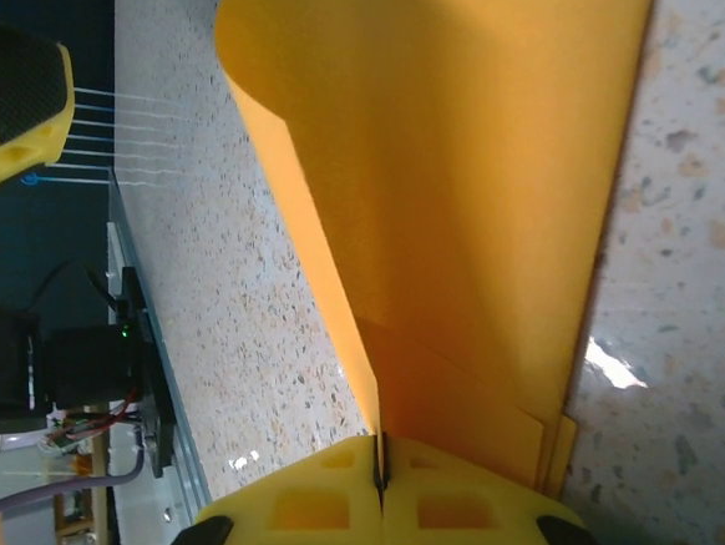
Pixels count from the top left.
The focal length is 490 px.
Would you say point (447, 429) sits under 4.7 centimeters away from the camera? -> Nope
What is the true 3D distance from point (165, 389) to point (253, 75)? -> Roughly 305 millimeters in a straight line.
